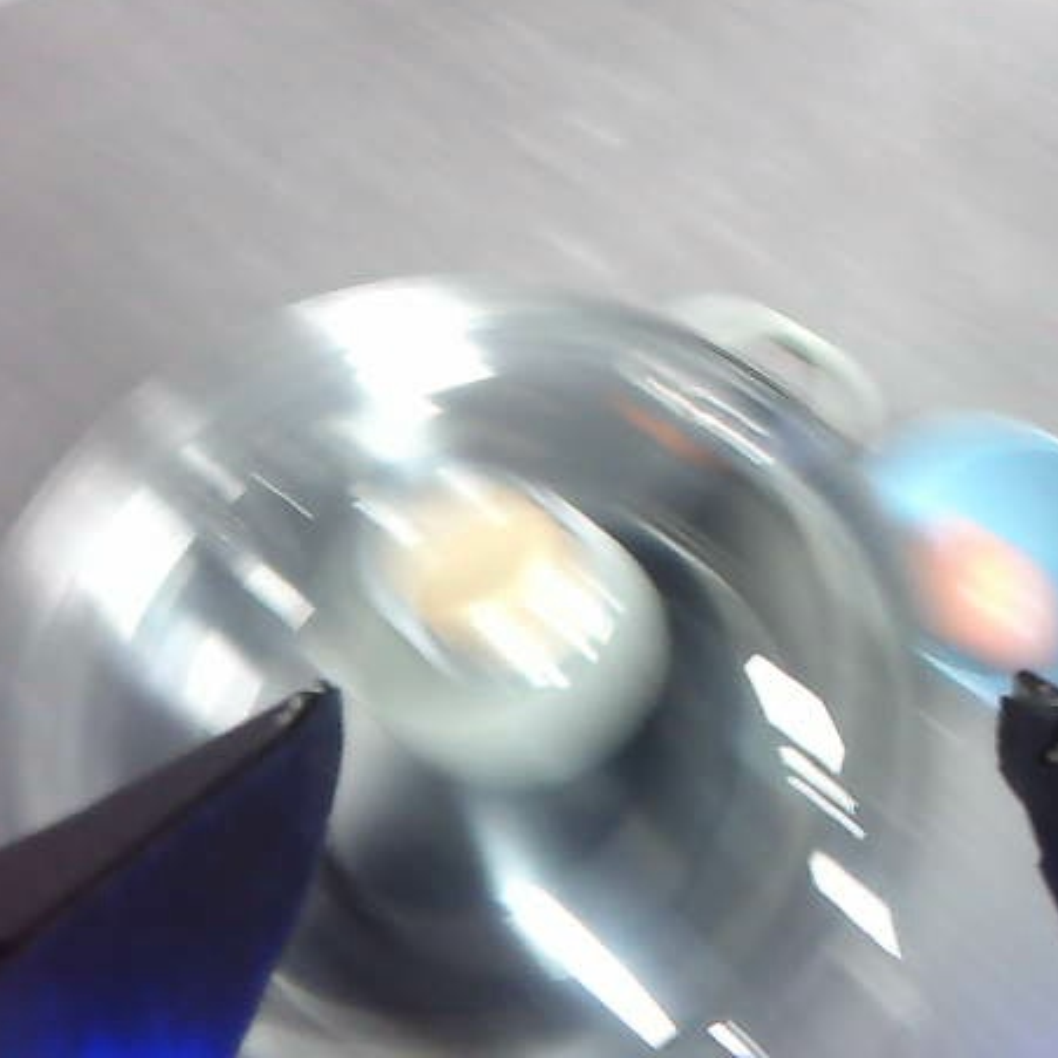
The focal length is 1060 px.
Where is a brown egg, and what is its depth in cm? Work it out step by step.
Position in the image: (988, 601)
Edges: (957, 648), (1017, 547)
Apparent size = √((1017 - 957)² + (648 - 547)²) = 117 px
Real size ≈ 4.9 cm
Depth = focal length · real size / apparent size = 1060 · 4.9 / 117 = 44.4 cm
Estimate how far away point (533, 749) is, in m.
0.243
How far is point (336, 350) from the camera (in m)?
0.321
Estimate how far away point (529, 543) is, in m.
0.235
